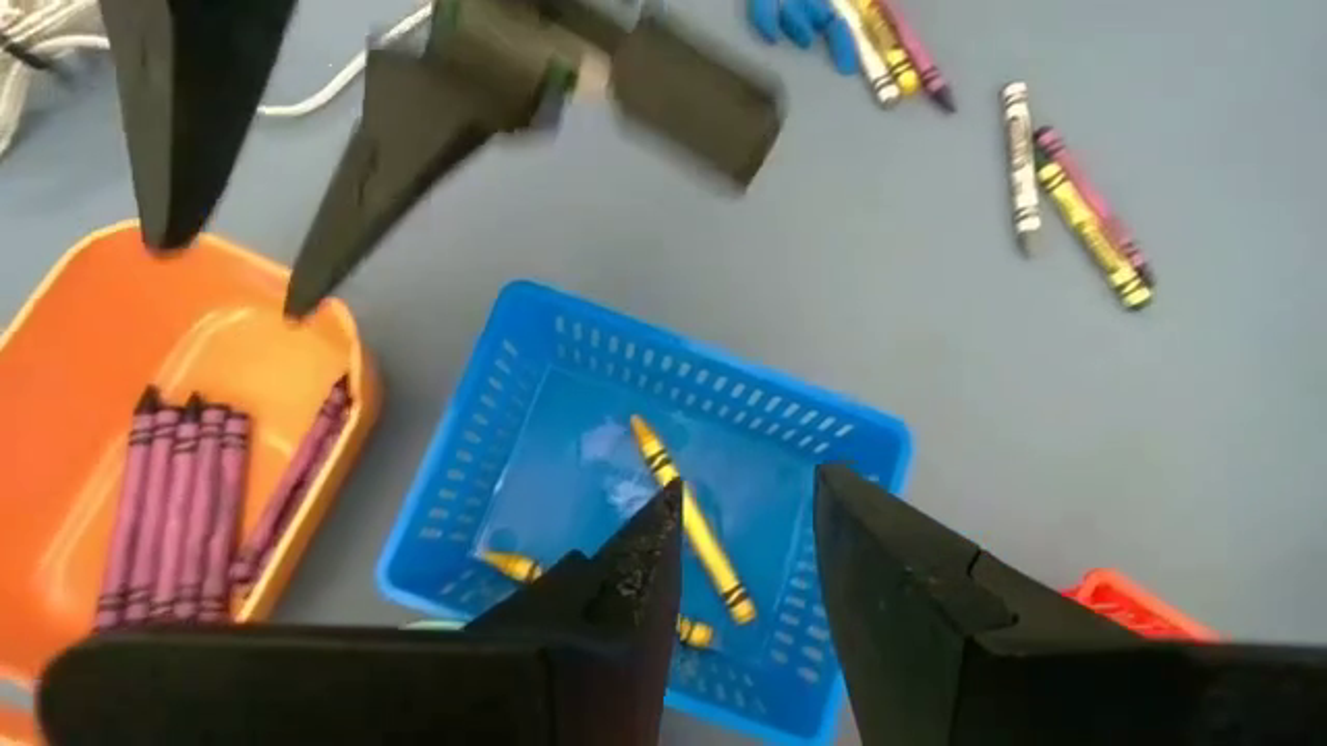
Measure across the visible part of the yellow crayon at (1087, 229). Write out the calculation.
Actual size: about 8.2 cm
Edges: (1040, 164), (1142, 305)
Size in the image = sqrt((1142 - 1040)^2 + (305 - 164)^2) = 174 px
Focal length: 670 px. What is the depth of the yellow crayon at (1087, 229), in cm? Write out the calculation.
Depth = focal length * actual size / size in the image = 670 * 8.2 / 174 = 31.6 cm
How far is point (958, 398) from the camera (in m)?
0.297
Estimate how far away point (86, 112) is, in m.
0.288
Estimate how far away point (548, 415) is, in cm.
27.7
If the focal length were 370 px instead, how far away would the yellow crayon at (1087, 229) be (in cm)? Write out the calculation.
Depth = focal length * actual size / size in the image = 370 * 8.2 / 174 = 17.4 cm
